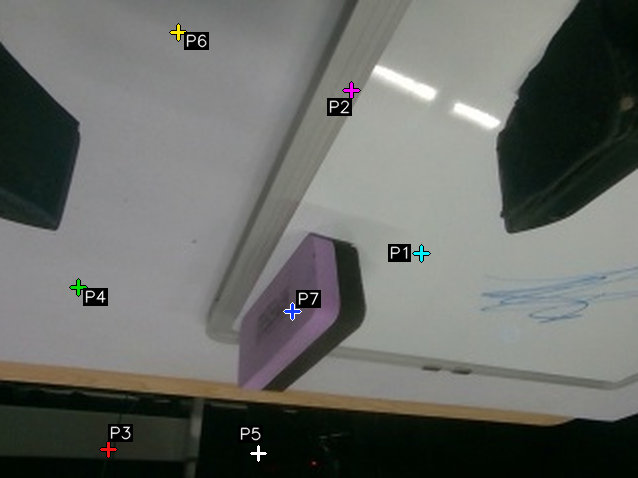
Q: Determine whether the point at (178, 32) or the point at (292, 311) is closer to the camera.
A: the point at (178, 32)
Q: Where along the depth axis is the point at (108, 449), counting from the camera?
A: 1.501 m
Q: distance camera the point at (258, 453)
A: 1.876 m
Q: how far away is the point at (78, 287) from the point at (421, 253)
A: 0.217 m
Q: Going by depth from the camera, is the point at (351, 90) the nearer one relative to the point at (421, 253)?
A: yes
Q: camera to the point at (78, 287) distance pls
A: 0.281 m
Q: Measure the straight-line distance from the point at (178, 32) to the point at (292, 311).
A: 0.138 m
